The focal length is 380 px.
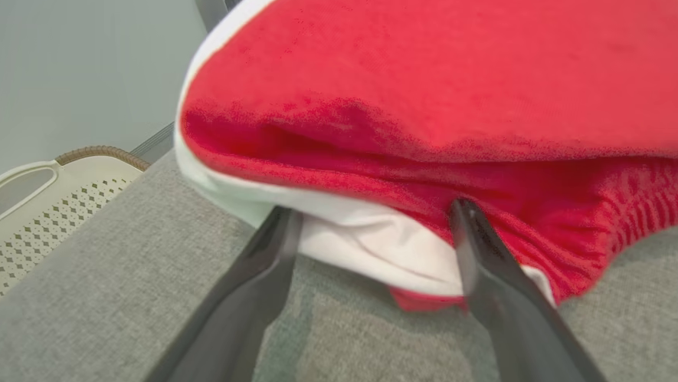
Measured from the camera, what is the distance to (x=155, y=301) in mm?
123

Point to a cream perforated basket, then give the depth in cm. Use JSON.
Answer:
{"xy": [21, 225], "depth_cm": 48.5}

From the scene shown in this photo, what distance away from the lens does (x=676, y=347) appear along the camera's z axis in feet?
0.291

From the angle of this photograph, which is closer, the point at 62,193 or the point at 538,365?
the point at 538,365

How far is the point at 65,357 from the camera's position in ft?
0.382

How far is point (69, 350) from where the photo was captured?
0.118m

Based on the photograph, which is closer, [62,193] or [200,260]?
[200,260]

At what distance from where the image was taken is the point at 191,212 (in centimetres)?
14.7

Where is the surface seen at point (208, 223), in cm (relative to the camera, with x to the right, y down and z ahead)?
(-4.7, 1.2, 14.1)

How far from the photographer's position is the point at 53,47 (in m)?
0.455

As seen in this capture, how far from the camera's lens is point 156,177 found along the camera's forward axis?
0.550 ft

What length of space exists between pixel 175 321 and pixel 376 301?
2.43 inches

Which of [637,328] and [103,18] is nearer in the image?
[637,328]

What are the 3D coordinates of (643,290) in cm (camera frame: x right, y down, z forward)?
(8.7, 2.8, 9.9)

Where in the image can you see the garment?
(457, 79)

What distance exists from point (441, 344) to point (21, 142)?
1.861ft

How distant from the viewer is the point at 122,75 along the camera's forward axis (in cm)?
53.8

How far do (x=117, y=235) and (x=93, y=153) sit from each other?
440 millimetres

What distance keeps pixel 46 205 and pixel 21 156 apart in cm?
6.8
